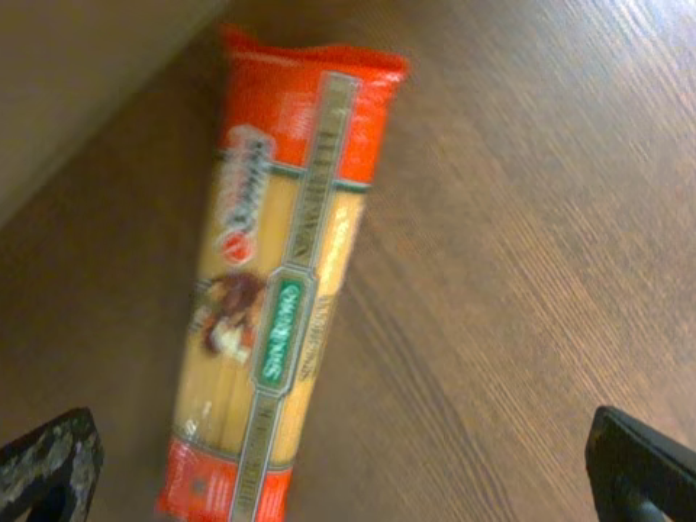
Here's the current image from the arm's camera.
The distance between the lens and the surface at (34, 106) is 0.299 metres.
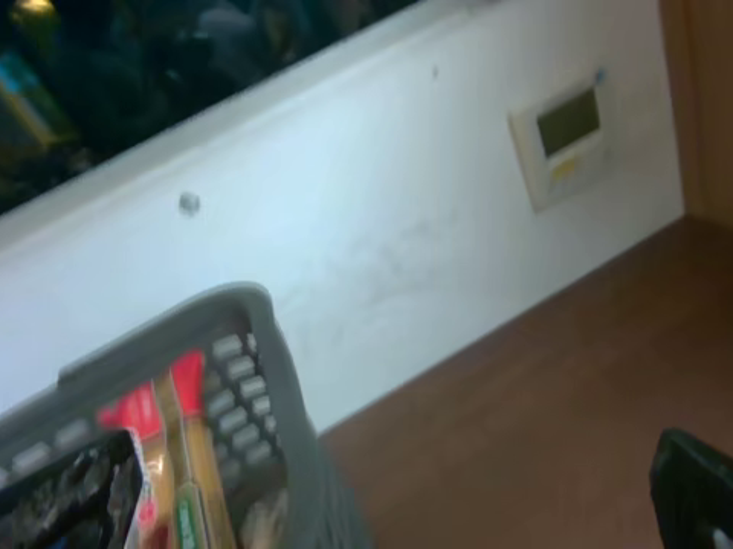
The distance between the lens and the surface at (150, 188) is 0.472 metres.
